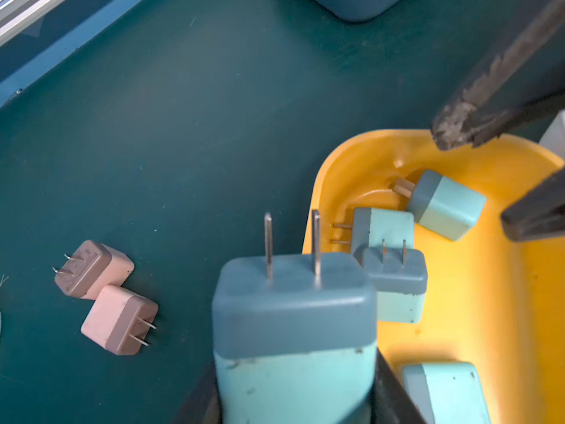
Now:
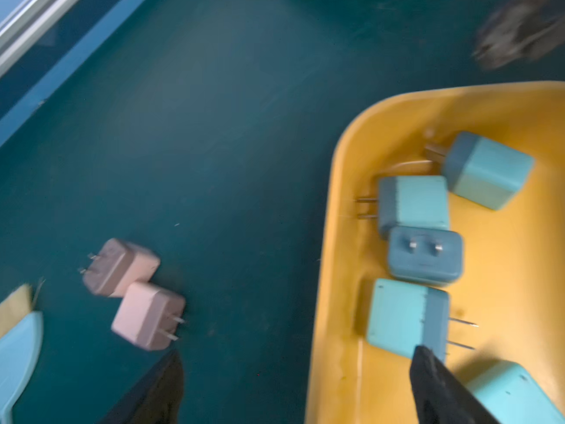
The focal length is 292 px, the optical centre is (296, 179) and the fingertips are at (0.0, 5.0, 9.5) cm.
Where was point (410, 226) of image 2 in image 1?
[380, 250]
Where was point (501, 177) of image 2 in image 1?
[460, 213]
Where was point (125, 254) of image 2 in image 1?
[101, 257]
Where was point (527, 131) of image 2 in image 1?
[483, 175]
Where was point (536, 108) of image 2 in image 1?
[490, 156]
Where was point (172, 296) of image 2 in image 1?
[145, 301]
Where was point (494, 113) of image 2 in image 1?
[455, 157]
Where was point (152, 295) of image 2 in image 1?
[125, 300]
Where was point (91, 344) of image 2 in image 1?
[56, 347]
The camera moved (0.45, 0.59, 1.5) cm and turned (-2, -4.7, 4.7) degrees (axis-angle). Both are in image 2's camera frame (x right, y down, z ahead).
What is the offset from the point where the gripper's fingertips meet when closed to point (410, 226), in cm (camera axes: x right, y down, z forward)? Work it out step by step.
Match in image 1: (380, 250)
Lens distortion: small
Corrected for the turn = (380, 250) rotated by (2, 4.7, -4.7) degrees = (411, 233)
Parallax in y = 233 - 226 = 7 px, too small to triangulate
Estimated depth ≈ 18.8 cm
Right of the camera ≈ 7.3 cm
Down from the camera ≈ 2.8 cm
From the fingertips = (right, down, depth) - fingertips = (7.3, 2.8, 18.8) - (0.0, 5.0, 9.5) = (7.3, -2.2, 9.3) cm
Would closing now pinch that exact spot? no
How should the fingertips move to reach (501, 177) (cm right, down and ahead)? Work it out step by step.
Match in image 1: (460, 213)
Lens distortion: small, but non-square pixels can throw off triangulation
Estimated depth ≈ 17.3 cm
Right of the camera = (x - centre x) × depth / focal length = (501 - 296) × 17.3 / 292 = 12.1 cm
Down from the camera = (y - centre y) × depth / focal length = (177 - 179) × 17.3 / 292 = -0.1 cm
From the fingertips = (right, down, depth) - fingertips = (12.1, -0.1, 17.3) - (0.0, 5.0, 9.5) = (12.1, -5.1, 7.8) cm
Would closing now pinch that exact spot? no
